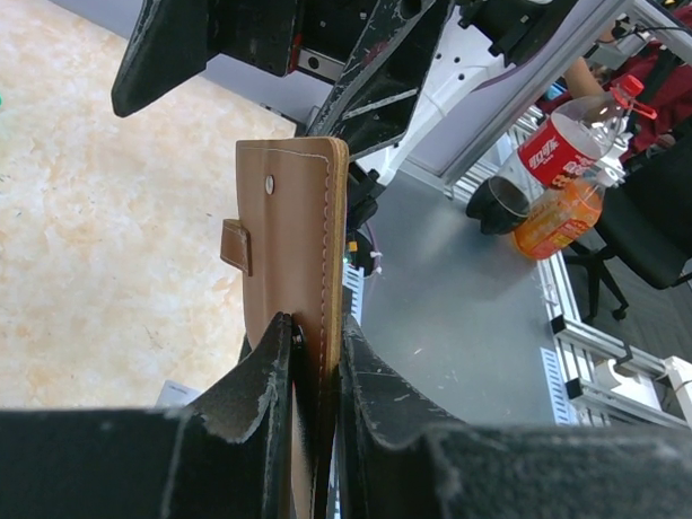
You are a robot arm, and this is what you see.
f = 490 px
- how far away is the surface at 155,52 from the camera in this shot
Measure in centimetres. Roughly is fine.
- 20 cm.
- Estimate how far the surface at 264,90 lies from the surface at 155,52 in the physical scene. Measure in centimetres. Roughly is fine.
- 68 cm.
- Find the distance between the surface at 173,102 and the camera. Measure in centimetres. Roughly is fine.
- 72 cm.
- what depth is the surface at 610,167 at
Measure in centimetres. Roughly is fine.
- 87 cm.
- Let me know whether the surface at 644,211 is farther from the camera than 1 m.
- Yes.
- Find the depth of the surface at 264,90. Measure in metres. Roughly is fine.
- 0.85 m.
